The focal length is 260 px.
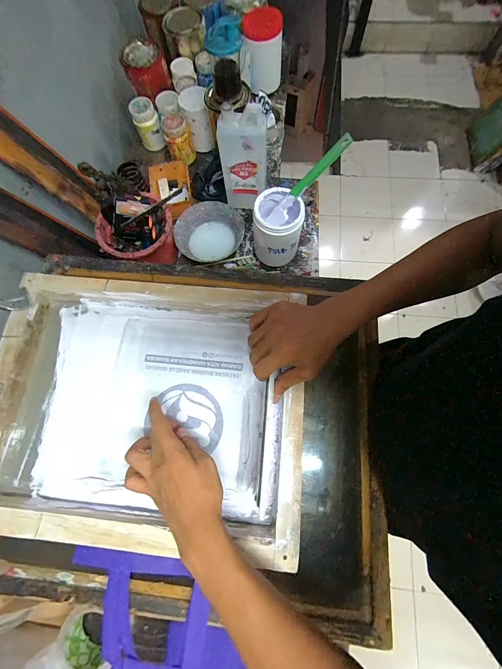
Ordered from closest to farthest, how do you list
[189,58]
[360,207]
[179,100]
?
[179,100], [189,58], [360,207]

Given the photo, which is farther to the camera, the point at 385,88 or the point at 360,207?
the point at 385,88

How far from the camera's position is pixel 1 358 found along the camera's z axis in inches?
15.23

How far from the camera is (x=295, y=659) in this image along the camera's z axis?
226 millimetres

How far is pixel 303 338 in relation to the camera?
29.5 centimetres

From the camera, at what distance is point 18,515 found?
0.328 meters

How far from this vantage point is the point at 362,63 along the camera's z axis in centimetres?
172.4

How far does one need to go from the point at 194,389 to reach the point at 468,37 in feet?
9.092

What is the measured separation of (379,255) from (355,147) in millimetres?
741

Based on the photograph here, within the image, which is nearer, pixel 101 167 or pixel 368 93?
pixel 101 167

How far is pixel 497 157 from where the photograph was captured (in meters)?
1.401

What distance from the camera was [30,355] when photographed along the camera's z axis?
416 millimetres

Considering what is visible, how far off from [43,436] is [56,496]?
0.287 feet

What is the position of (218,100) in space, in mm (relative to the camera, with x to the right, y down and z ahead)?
(-74, -535, 600)

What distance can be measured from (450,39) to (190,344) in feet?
8.589

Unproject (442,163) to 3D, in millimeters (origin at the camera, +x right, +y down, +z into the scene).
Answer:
(1189, -1065, 1630)

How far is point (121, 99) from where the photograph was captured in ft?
2.573

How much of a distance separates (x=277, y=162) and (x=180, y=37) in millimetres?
390

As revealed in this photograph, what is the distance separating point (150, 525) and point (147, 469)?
78 mm

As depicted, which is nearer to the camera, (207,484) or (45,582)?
(207,484)

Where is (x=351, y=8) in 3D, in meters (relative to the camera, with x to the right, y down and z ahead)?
(0.647, -2.105, 1.697)

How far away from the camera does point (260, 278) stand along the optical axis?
465mm

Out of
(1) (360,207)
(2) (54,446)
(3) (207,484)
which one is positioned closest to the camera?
(3) (207,484)
